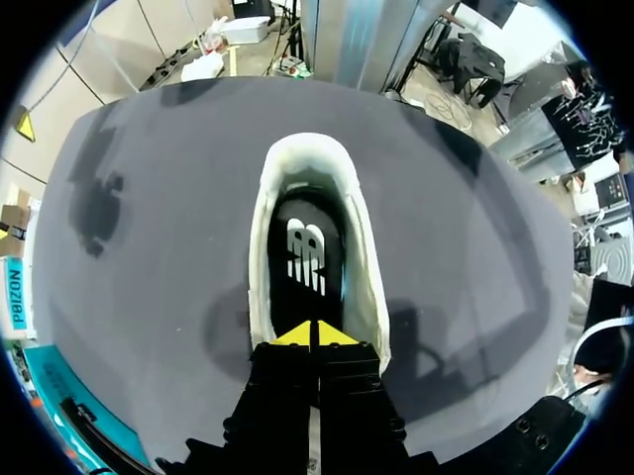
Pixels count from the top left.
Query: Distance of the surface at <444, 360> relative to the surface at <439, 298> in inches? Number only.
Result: 3.3
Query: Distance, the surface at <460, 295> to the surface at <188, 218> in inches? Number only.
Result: 12.9
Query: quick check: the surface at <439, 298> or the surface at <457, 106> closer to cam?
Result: surface at <439, 298>
